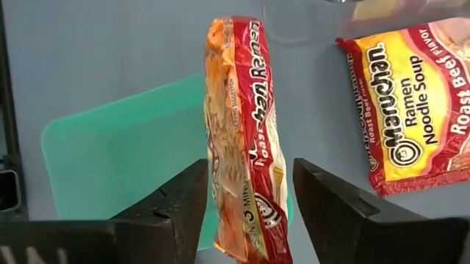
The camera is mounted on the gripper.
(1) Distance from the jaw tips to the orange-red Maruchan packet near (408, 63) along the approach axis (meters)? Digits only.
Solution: 0.093
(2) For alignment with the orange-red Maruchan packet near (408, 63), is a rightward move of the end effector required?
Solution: yep
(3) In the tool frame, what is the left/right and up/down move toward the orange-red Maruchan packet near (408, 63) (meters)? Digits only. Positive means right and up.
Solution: (0.124, 0.040)
